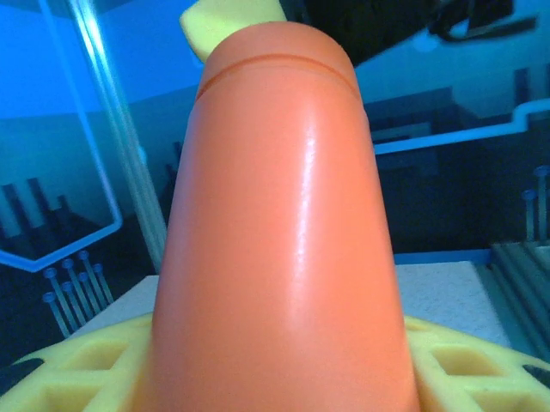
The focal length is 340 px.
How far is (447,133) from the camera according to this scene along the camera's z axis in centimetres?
57.6

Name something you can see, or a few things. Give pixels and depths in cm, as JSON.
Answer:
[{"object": "orange bottle", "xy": [284, 240], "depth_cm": 5.5}]

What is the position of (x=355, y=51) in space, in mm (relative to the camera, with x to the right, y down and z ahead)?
(39, -75, 163)

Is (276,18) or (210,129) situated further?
(276,18)

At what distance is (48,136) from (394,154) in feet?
2.136

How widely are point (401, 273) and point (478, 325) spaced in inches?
6.63

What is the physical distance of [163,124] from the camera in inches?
29.54

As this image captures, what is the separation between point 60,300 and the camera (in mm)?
613

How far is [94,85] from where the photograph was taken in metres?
0.736

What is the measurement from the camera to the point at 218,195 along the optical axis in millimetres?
62

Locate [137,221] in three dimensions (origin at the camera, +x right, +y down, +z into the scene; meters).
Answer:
(-0.334, 0.040, 0.808)

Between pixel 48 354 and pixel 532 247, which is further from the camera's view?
pixel 532 247

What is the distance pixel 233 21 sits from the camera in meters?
0.135

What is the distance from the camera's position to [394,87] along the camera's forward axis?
581 mm

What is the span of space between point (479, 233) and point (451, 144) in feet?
0.565

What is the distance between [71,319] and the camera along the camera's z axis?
0.629m

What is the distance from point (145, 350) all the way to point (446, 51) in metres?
0.634

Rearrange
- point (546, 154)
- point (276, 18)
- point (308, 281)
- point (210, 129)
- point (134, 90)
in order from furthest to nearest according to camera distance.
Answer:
point (134, 90) > point (546, 154) > point (276, 18) > point (210, 129) > point (308, 281)
